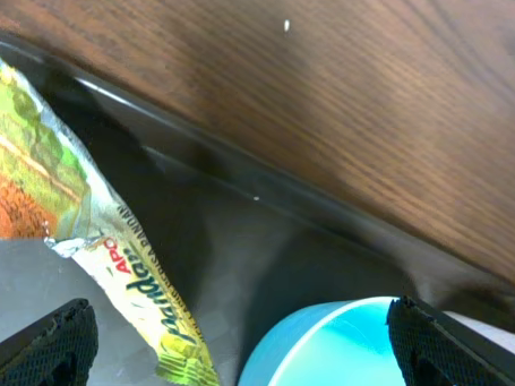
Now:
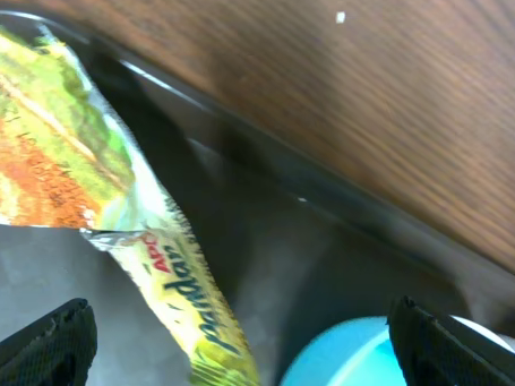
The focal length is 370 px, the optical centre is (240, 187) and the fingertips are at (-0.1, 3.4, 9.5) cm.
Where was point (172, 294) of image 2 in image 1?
[135, 294]
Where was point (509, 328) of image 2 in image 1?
[454, 304]
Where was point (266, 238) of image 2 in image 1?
[224, 236]
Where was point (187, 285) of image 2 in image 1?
[146, 284]
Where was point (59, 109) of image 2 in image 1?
[11, 131]
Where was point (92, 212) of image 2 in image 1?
[48, 222]
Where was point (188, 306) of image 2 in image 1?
[149, 303]
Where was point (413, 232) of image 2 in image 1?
[364, 224]
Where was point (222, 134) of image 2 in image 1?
[176, 140]
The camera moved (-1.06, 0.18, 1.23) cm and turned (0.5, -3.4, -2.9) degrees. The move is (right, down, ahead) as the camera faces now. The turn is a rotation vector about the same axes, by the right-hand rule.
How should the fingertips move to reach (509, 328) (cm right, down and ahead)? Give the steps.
In image 1: (454, 304)
Lens distortion: small
Without the rotation = (454, 304) rotated by (-0.5, 3.4, 2.9) degrees = (478, 324)
Shift in x = 478 - 509 = -31 px
Pixels from centre = 478 - 240 = 238 px
Depth = (focal length * move right - pixels from centre * move ahead) / shift = (370 * (-1.06) - 238 * 1.23) / (-31) = (-392.2 - 292.74) / (-31) = -684.94 / (-31) = 22.1 cm
Right of the camera: about 16.4 cm
Down from the camera: about 8.6 cm
Offset = (right, down, depth) - fingertips = (16.4, 8.6, 22.1) - (-0.1, 3.4, 9.5) = (16.5, 5.2, 12.6) cm
Would closing now pinch that exact spot? no
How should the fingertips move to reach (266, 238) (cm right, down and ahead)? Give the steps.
In image 1: (224, 236)
Lens distortion: small
Without the rotation = (224, 236) rotated by (-0.5, 3.4, 2.9) degrees = (243, 239)
Shift in x = 243 - 266 = -23 px
Pixels from centre = 243 - 240 = 3 px
Depth = (focal length * move right - pixels from centre * move ahead) / shift = (370 * (-1.06) - 3 * 1.23) / (-23) = (-392.2 - 3.69) / (-23) = -395.89 / (-23) = 17.2 cm
Right of the camera = (x - centre x) * depth / focal length = (266 - 240) * 17.2 / 370 = 1.2 cm
Down from the camera = (y - centre y) * depth / focal length = (238 - 187) * 17.2 / 370 = 2.4 cm
Offset = (right, down, depth) - fingertips = (1.2, 2.4, 17.2) - (-0.1, 3.4, 9.5) = (1.3, -1.0, 7.7) cm
Would closing now pinch that exact spot? no
